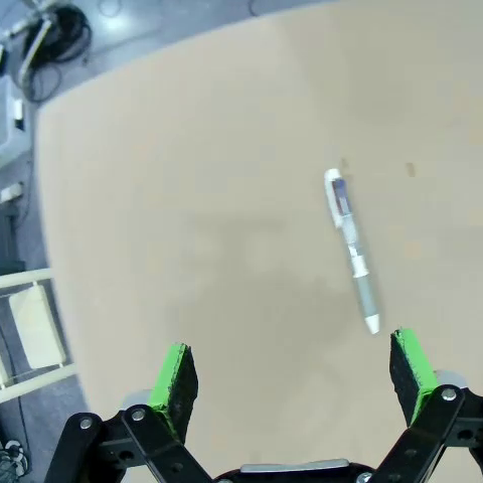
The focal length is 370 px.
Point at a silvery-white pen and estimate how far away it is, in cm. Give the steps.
Pixel: (334, 183)
Endpoints: (330, 169), (373, 333)
Span in the image = √((373 − 330)² + (333 − 169)²) = 170 px
Real span ≈ 14.3 cm
Depth = focal length × real span ÷ span in the image = 370 × 14.3 ÷ 170 = 31.1 cm
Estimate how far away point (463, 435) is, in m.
0.089
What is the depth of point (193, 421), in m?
0.323
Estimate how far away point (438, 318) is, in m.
0.294
